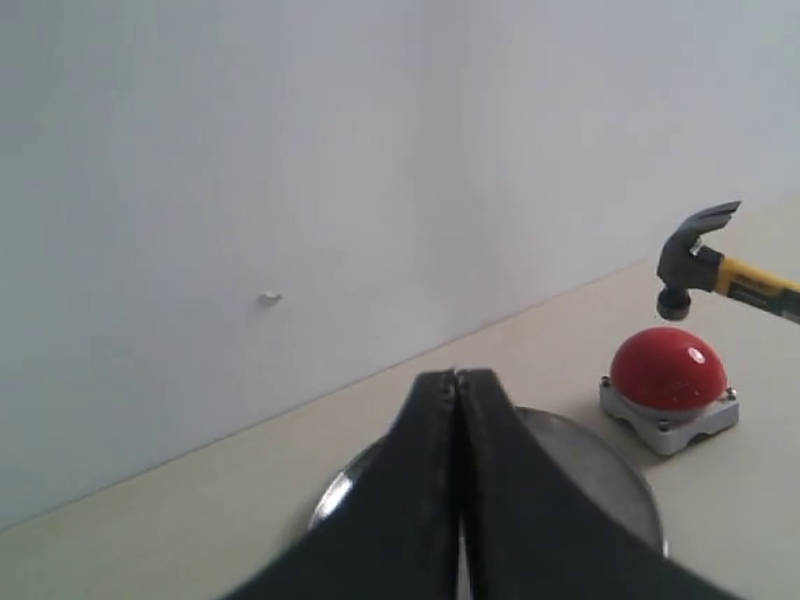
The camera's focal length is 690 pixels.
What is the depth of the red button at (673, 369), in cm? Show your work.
True size ≈ 8.8 cm
Edge pixels: (610, 369), (723, 369)
Size in the image = 723 − 610 = 113 px
Depth = focal length × true size ÷ size in the image = 690 × 8.8 ÷ 113 = 53.7 cm
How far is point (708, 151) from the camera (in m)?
0.81
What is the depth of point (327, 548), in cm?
6.8
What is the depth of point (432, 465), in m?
0.09
